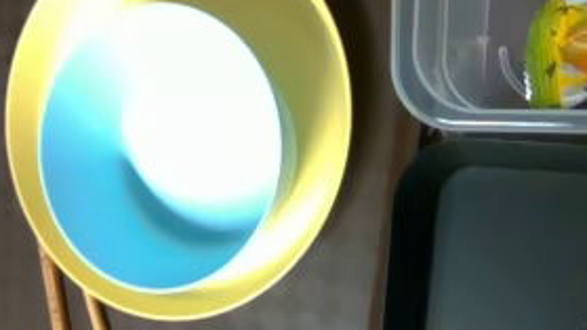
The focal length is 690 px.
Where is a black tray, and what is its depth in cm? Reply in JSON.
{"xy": [535, 221], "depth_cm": 27.5}
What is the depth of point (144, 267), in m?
0.311
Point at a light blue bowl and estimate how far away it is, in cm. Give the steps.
Pixel: (160, 116)
Endpoints: (69, 56), (249, 236)
Span in the image = √((249 - 69)² + (236 - 56)²) = 255 px
Actual span ≈ 11.3 cm
Distance = focal length · actual span / span in the image = 690 · 11.3 / 255 = 30.6 cm
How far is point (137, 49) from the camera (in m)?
0.311
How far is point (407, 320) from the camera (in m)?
0.293
